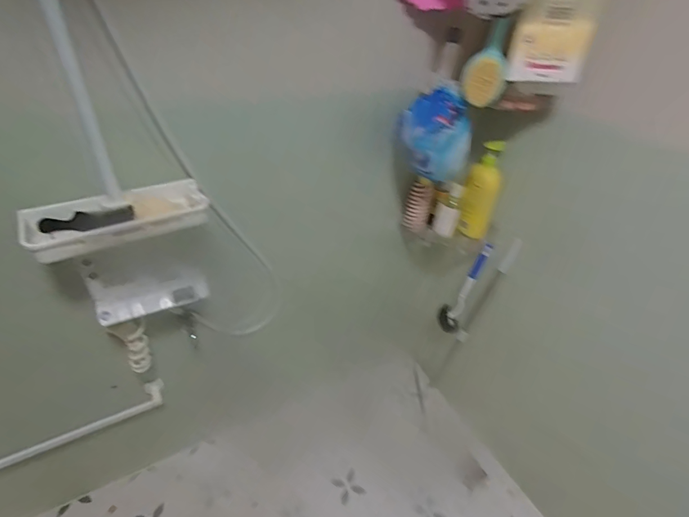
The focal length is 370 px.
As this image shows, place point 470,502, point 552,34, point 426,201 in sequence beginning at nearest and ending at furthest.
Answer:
point 552,34 < point 426,201 < point 470,502

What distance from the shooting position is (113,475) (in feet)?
4.510

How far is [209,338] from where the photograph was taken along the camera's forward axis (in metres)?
1.082

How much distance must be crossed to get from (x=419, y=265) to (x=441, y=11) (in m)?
0.805

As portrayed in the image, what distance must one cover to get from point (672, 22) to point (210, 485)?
1.642 m

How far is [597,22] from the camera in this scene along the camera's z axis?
68.4 centimetres

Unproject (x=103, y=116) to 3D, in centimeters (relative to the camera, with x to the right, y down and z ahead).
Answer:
(-39.6, -23.4, 61.2)

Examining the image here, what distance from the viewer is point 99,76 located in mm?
561

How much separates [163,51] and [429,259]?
1001mm

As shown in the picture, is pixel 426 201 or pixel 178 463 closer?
pixel 426 201

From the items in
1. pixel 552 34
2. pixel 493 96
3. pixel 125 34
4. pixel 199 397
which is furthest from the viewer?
pixel 199 397

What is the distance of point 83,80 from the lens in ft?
1.775

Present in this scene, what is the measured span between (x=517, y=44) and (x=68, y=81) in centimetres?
77.2

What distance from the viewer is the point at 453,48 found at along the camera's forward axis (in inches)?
32.81

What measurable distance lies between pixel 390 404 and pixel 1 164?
4.763 ft

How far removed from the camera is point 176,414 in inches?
61.51

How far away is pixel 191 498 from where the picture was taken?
3.927 ft

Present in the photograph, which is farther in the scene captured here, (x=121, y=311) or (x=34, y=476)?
(x=34, y=476)

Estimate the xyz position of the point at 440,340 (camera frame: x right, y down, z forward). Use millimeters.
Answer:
(387, 331, 1502)

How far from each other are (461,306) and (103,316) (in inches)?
38.62

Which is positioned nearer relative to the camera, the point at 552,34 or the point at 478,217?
the point at 552,34

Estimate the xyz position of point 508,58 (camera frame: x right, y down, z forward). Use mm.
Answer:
(329, -400, 747)

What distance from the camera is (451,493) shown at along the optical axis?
1.262 metres
